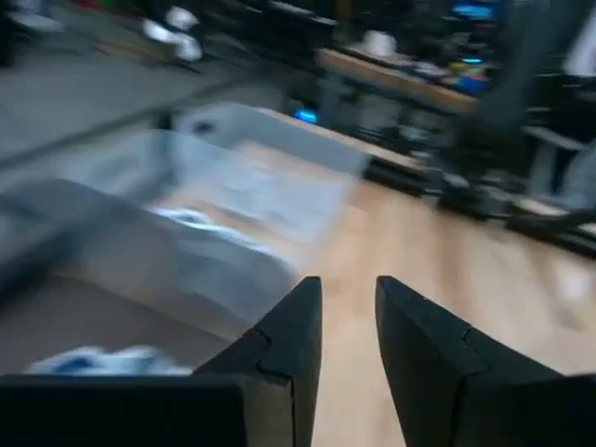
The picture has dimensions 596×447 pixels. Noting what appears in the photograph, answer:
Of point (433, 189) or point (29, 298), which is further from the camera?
point (433, 189)

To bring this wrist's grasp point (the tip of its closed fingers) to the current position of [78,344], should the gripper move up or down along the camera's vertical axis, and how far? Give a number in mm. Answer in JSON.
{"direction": "down", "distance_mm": 60}

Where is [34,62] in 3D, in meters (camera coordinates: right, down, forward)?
(-1.920, -1.172, 2.993)

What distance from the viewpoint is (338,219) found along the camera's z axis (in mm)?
512

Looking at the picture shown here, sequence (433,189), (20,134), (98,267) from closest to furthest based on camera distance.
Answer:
(98,267) → (433,189) → (20,134)

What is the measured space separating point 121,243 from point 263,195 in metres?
0.214

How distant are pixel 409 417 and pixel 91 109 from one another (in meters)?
2.869

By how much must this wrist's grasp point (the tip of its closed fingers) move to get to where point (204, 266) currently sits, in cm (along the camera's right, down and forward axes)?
(-8.1, 1.0, 17.8)

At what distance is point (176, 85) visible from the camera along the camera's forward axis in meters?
3.395

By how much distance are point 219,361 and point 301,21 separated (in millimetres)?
4478

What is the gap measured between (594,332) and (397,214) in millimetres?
268

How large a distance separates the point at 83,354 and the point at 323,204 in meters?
0.320

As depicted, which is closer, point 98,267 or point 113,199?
point 113,199

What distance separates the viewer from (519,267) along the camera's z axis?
51.8cm

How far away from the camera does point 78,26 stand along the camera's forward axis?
389.8cm

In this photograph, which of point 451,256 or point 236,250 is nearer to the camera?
point 236,250

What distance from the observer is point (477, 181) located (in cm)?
61.5

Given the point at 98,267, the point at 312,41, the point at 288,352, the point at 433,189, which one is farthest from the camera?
the point at 312,41

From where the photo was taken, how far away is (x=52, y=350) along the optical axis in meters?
0.262

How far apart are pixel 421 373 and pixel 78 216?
29.7cm

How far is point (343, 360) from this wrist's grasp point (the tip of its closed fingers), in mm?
226

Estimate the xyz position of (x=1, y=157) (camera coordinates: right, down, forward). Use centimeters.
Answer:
(-132.9, -29.8, 184.8)

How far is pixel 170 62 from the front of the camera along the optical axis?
12.612 feet

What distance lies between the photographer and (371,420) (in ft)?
0.904

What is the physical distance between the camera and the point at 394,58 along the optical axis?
195.2 centimetres

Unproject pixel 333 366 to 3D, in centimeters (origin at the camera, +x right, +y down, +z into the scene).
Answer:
(2.8, 11.1, 30.9)

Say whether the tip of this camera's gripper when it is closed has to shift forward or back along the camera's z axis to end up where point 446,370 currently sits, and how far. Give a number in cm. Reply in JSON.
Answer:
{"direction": "back", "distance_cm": 4.7}
